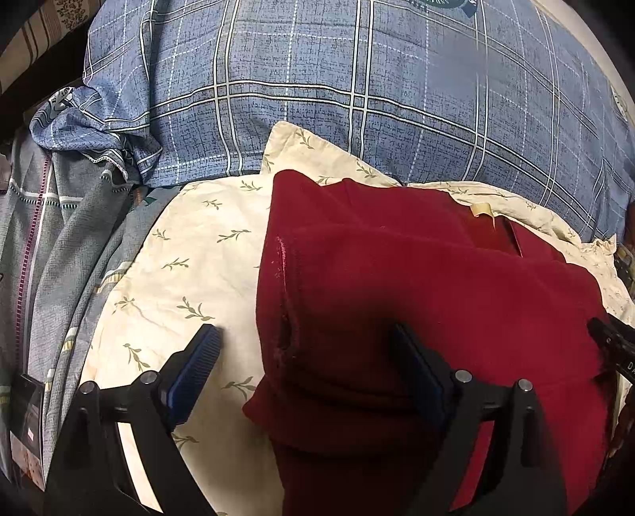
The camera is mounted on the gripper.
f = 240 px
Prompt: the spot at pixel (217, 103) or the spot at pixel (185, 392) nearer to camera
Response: The spot at pixel (185, 392)

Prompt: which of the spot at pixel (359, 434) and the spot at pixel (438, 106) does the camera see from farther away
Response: The spot at pixel (438, 106)

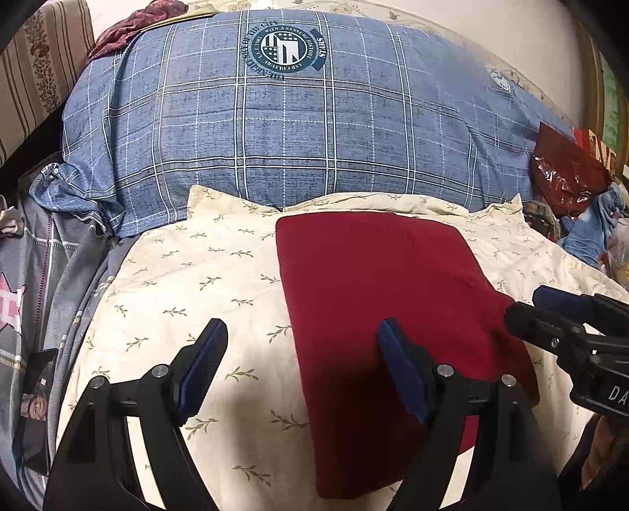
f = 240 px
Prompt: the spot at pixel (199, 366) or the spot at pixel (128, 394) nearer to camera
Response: The spot at pixel (128, 394)

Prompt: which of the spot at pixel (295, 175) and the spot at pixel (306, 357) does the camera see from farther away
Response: The spot at pixel (295, 175)

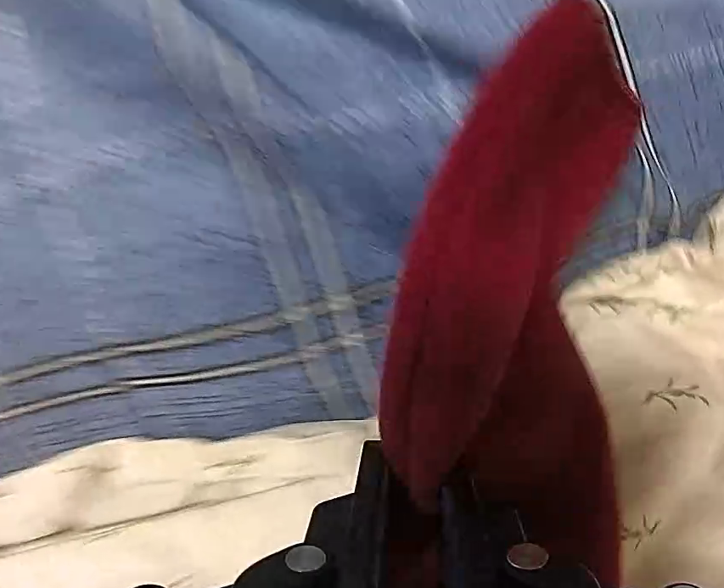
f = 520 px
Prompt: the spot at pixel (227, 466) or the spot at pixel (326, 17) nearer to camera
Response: The spot at pixel (326, 17)

